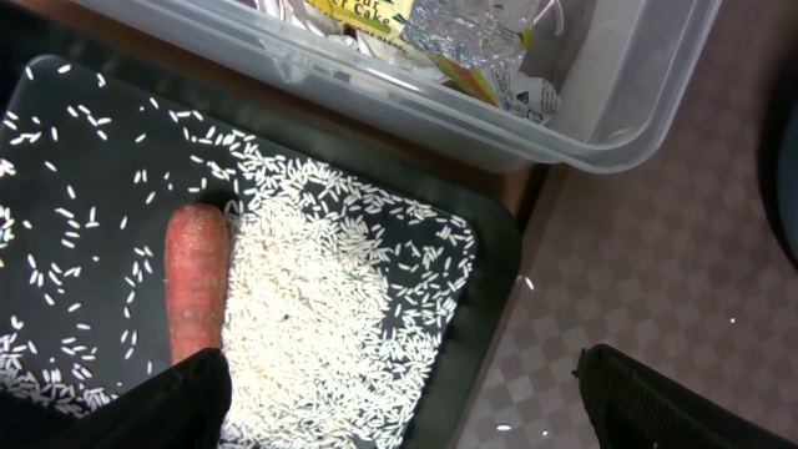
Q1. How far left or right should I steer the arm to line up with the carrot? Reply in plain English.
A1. 3.6 inches left.

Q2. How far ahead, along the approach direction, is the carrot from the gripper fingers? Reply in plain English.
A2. 3.2 inches.

